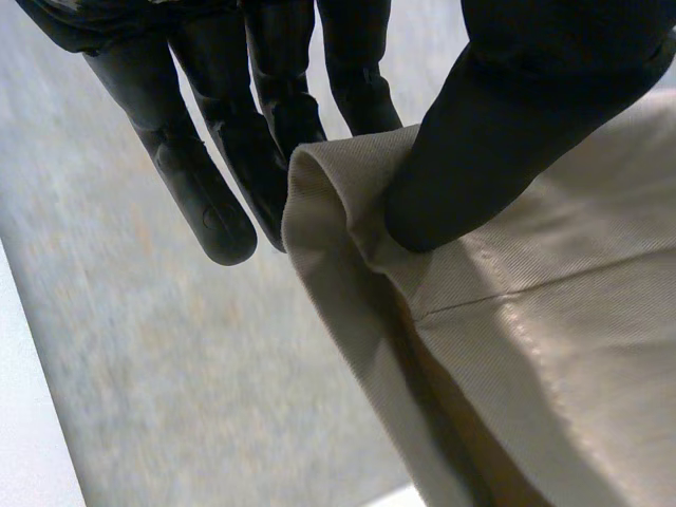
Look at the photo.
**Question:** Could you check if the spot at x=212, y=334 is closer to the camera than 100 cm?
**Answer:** yes

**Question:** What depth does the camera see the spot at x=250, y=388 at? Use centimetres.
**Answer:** 72.7 cm

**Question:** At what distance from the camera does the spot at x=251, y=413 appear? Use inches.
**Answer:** 28.4 in

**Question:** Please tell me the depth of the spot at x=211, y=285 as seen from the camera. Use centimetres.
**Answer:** 73.9 cm

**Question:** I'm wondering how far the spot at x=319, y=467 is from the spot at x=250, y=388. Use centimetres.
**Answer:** 18.5 cm

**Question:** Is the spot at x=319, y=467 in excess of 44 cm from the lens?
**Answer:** yes

